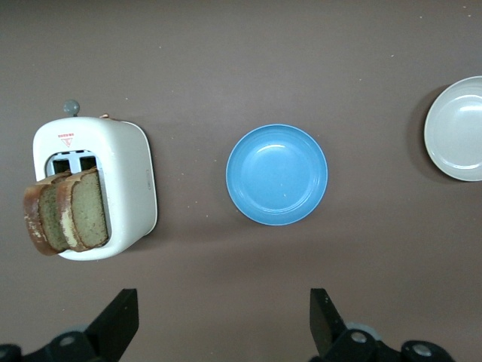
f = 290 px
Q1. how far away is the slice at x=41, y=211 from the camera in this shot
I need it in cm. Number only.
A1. 37.2

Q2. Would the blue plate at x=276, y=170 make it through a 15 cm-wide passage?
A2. No

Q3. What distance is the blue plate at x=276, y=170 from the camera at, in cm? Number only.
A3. 58.3

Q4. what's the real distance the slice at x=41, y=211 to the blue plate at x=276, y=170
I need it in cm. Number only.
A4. 39.4

